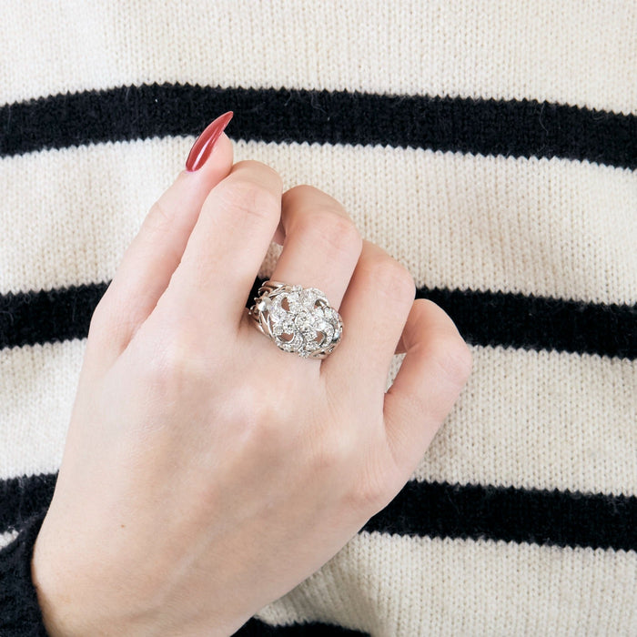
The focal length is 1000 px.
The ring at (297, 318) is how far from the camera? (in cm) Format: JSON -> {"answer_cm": 23.7}
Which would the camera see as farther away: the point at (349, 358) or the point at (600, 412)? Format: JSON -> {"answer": "point at (600, 412)"}
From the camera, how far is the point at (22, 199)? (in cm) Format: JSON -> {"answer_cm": 31.5}
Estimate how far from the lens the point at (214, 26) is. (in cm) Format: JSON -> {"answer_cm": 30.5}
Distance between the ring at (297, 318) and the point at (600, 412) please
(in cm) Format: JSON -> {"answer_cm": 11.8}
